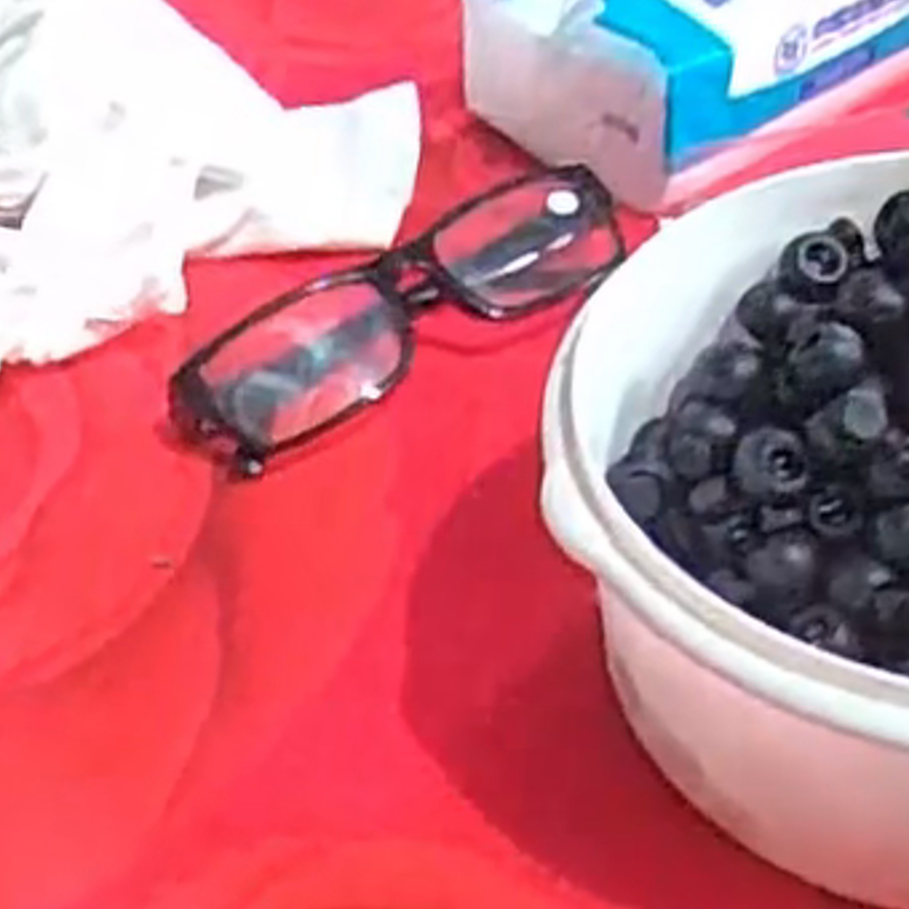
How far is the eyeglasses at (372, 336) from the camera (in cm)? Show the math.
Opposite edges: (180, 436), (614, 199)
Physical size ≈ 13.3 cm
Apparent size = √((614 − 180)² + (436 − 199)²) = 494 px
Focal length ≈ 1620 px
Depth = focal length × physical size ÷ apparent size = 1620 × 13.3 ÷ 494 = 43.6 cm
